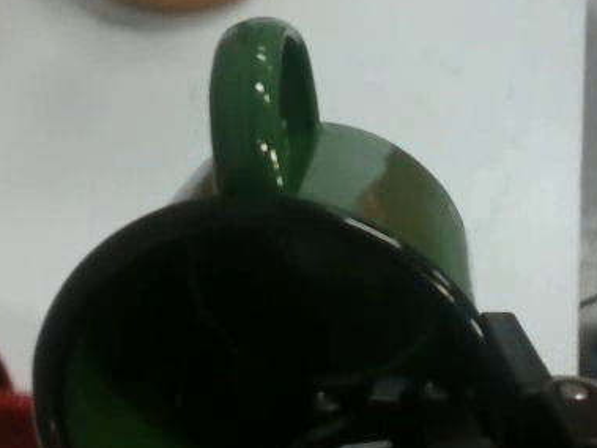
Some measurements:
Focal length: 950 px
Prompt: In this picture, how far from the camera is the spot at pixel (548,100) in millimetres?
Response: 520

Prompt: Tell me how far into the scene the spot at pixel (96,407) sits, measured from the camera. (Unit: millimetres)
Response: 189

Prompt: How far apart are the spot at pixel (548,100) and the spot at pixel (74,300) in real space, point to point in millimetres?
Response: 401

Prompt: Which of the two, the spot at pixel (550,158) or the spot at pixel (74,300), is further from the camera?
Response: spot at pixel (550,158)

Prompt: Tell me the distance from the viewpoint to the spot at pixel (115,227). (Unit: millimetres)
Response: 495

